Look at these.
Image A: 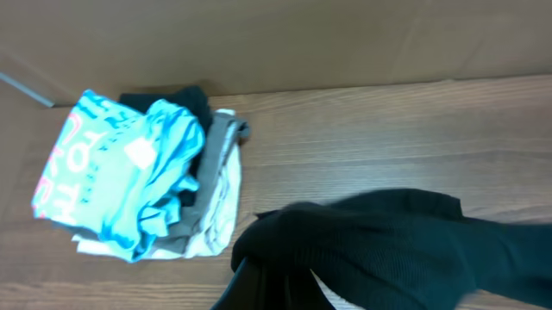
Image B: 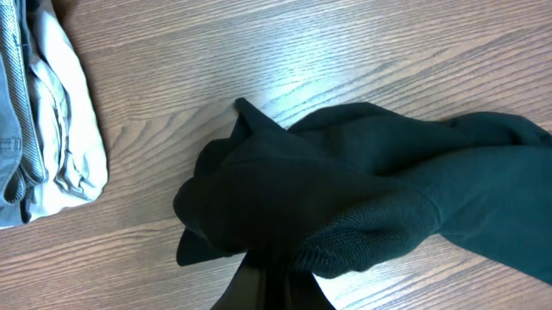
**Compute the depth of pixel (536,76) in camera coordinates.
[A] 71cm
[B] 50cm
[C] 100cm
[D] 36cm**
[D]

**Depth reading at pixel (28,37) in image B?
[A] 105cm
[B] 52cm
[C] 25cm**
[C]

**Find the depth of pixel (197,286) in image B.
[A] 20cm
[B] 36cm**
[B]

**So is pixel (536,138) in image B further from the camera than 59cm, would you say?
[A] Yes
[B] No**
[B]

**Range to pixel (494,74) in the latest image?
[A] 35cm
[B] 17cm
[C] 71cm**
[A]

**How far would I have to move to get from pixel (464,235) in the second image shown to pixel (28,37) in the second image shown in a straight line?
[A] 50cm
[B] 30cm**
[A]

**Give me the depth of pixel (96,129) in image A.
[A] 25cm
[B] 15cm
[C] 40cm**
[C]

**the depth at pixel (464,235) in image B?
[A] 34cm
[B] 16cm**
[A]

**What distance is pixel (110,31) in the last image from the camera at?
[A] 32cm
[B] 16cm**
[A]

